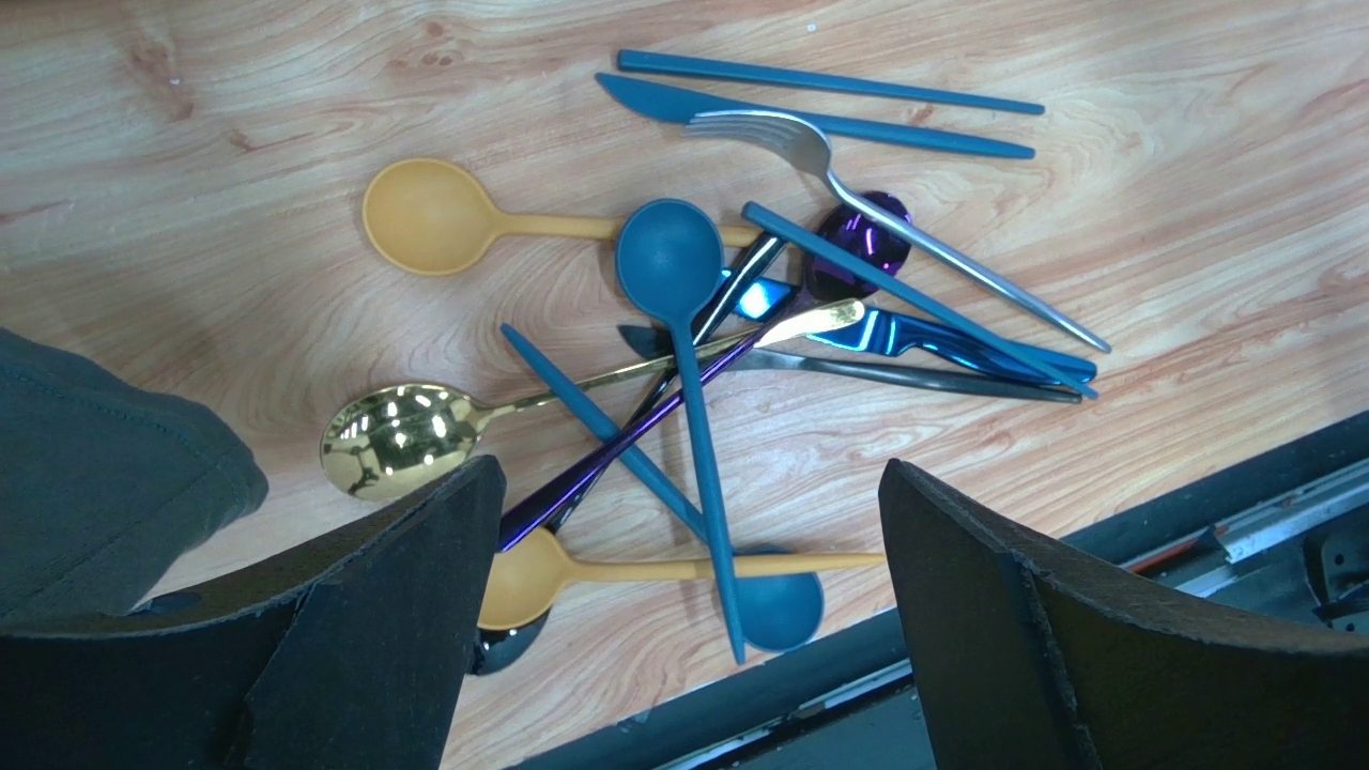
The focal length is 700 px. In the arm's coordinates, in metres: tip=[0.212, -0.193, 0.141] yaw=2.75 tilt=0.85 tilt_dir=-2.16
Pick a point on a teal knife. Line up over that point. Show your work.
Teal knife: at (804, 116)
Where the gripper would land: (625, 427)
Gap right in the picture ~ 0.073 m
Gap up in the picture ~ 0.125 m
Picture right, in the arm's axes = (cos(yaw), sin(yaw)) = (cos(2.75), sin(2.75)) = (-0.924, 0.382)
Picture up, in the arm's axes = (-sin(yaw), cos(yaw)) = (-0.382, -0.924)
Move = gap right * picture right + gap up * picture up = 0.073 * (-0.924, 0.382) + 0.125 * (-0.382, -0.924) = (-0.115, -0.088) m
Goal = tip + move = (0.212, -0.193) + (-0.115, -0.088) = (0.097, -0.281) m
Length of the move = sqrt((-0.115)**2 + (-0.088)**2) = 0.145 m
Lined up before the move (within 0.02 m)? 0.145 >= 0.02, so no
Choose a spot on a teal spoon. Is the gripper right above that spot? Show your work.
Teal spoon: at (670, 257)
Where the gripper would land: (625, 427)
Gap right in the picture ~ 0.016 m
Gap up in the picture ~ 0.064 m
Picture right, in the arm's axes = (cos(yaw), sin(yaw)) = (cos(2.75), sin(2.75)) = (-0.924, 0.382)
Picture up, in the arm's axes = (-sin(yaw), cos(yaw)) = (-0.382, -0.924)
Move = gap right * picture right + gap up * picture up = 0.016 * (-0.924, 0.382) + 0.064 * (-0.382, -0.924) = (-0.039, -0.053) m
Goal = tip + move = (0.212, -0.193) + (-0.039, -0.053) = (0.173, -0.246) m
Length of the move = sqrt((-0.039)**2 + (-0.053)**2) = 0.066 m
Lined up (within 0.02 m)? 0.066 >= 0.02, so no
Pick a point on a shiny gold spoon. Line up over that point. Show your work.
Shiny gold spoon: at (394, 436)
Where the gripper would land: (625, 427)
Gap right in the picture ~ -0.080 m
Gap up in the picture ~ -0.002 m
Picture right, in the arm's axes = (cos(yaw), sin(yaw)) = (cos(2.75), sin(2.75)) = (-0.924, 0.382)
Picture up, in the arm's axes = (-sin(yaw), cos(yaw)) = (-0.382, -0.924)
Move = gap right * picture right + gap up * picture up = -0.080 * (-0.924, 0.382) + (-0.002) * (-0.382, -0.924) = (0.075, -0.029) m
Goal = tip + move = (0.212, -0.193) + (0.075, -0.029) = (0.287, -0.222) m
Length of the move = sqrt(0.075**2 + (-0.029)**2) = 0.080 m
Lined up before the move (within 0.02 m)? 0.080 >= 0.02, so no
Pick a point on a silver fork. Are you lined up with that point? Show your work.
Silver fork: at (901, 226)
Where the gripper would land: (625, 427)
Gap right in the picture ~ 0.112 m
Gap up in the picture ~ 0.081 m
Picture right, in the arm's axes = (cos(yaw), sin(yaw)) = (cos(2.75), sin(2.75)) = (-0.924, 0.382)
Picture up, in the arm's axes = (-sin(yaw), cos(yaw)) = (-0.382, -0.924)
Move = gap right * picture right + gap up * picture up = 0.112 * (-0.924, 0.382) + 0.081 * (-0.382, -0.924) = (-0.134, -0.032) m
Goal = tip + move = (0.212, -0.193) + (-0.134, -0.032) = (0.078, -0.225) m
Length of the move = sqrt((-0.134)**2 + (-0.032)**2) = 0.138 m
Lined up (within 0.02 m)? 0.138 >= 0.02, so no
